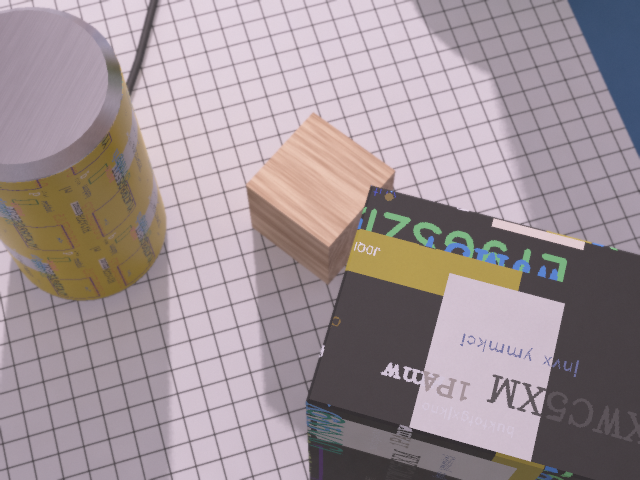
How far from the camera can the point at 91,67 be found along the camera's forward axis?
0.37m

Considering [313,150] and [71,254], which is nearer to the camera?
[71,254]

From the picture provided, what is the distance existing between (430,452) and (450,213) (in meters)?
0.07

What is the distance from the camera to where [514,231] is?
0.31 m

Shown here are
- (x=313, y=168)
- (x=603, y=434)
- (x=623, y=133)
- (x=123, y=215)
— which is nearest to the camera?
(x=603, y=434)

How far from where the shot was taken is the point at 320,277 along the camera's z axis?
1.527 ft

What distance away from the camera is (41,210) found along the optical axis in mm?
376

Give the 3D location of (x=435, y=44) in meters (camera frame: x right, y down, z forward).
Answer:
(0.053, -0.090, 0.512)

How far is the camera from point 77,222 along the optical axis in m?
0.39

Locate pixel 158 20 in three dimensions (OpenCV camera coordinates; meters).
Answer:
(-0.075, -0.102, 0.517)

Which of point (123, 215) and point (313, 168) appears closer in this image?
point (123, 215)

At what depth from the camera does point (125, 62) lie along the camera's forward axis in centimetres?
50.8

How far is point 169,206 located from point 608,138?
0.20m

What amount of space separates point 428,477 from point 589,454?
0.06 meters

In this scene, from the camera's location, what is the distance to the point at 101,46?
0.37m

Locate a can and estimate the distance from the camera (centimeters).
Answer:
[72, 160], 35.6 centimeters

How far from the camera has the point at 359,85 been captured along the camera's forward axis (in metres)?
0.50

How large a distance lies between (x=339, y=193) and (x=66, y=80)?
0.396 ft
